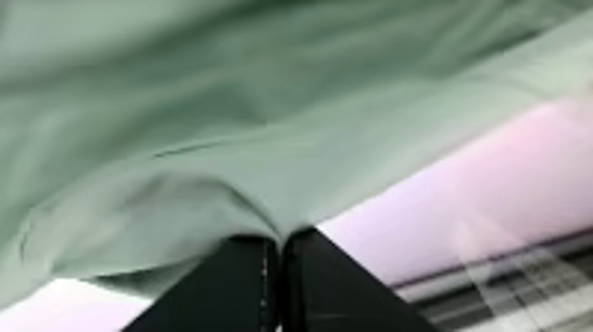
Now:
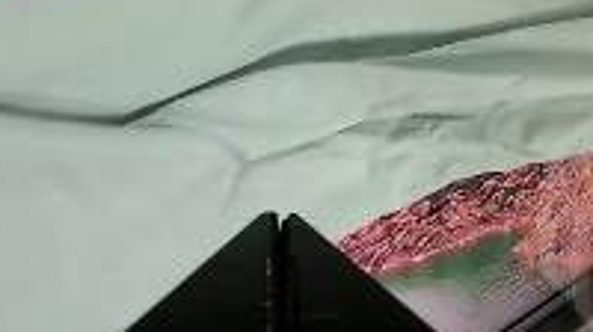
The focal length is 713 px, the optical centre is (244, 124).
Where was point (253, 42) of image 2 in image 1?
out of view
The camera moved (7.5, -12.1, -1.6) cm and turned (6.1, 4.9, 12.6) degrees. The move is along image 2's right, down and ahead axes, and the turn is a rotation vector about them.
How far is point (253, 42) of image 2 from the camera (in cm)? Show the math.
Match in image 1: out of view, so can't triangulate
Depth ~ 35.6 cm
